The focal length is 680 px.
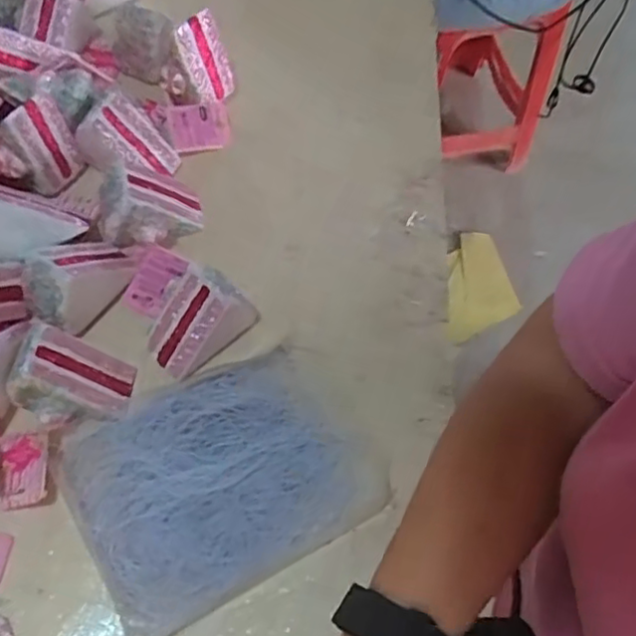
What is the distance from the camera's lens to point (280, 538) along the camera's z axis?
0.518 meters

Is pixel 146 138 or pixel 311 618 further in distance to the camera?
pixel 146 138

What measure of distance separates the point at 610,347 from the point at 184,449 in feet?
1.111

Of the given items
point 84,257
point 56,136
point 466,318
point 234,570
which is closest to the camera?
point 234,570

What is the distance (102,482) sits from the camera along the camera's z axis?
52.6 centimetres

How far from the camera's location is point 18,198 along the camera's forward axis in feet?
1.945

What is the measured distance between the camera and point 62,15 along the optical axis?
2.441 feet

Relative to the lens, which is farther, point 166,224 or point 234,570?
point 166,224

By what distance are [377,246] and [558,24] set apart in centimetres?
121.3

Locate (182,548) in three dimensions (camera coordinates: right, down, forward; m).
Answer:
(-0.101, 0.173, 0.502)

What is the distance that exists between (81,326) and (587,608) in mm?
440

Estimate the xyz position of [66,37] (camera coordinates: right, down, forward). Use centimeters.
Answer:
(-28.3, -31.5, 76.3)

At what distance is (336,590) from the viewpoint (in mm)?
514

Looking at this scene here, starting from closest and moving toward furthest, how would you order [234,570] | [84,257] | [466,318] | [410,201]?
[234,570] → [84,257] → [410,201] → [466,318]

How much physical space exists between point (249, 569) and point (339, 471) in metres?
0.103

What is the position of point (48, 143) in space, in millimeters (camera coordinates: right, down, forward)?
(-253, -163, 635)

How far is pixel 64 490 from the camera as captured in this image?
0.521 m

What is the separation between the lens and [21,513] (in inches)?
20.59

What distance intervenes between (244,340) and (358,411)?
0.127m

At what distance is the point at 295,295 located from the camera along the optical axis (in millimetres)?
633

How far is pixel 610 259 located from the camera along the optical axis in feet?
1.116

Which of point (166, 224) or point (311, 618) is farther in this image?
point (166, 224)
